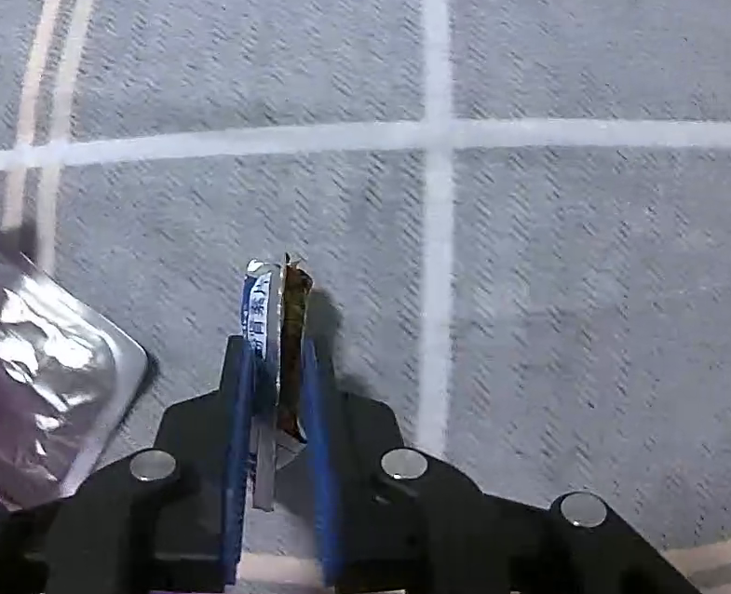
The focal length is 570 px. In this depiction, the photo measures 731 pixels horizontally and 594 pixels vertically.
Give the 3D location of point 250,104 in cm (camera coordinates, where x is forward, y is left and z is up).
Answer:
(15.0, 3.2, 5.3)

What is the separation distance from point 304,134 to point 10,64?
0.112 m

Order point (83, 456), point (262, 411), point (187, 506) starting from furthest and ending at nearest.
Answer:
point (83, 456)
point (262, 411)
point (187, 506)

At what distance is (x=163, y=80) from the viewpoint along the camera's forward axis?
0.502 ft

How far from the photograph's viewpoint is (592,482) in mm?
136

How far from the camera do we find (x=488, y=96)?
145 mm

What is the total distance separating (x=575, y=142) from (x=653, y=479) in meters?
0.092

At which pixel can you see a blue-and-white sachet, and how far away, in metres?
[259, 304], 0.122 metres

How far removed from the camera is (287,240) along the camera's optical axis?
14.8 cm

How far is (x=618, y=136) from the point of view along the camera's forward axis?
5.53 inches

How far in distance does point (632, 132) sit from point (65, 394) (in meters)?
0.172

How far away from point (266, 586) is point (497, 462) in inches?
2.74

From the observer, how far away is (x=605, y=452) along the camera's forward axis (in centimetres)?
13.6

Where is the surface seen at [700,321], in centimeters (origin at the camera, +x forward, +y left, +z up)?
(13.5, -9.1, -0.9)

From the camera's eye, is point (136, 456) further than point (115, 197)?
No

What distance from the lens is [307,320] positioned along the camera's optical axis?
0.145m

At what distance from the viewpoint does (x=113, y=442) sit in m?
0.148

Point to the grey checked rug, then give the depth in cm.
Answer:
(564,2), 14.4 cm

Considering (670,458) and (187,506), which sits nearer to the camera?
(187,506)
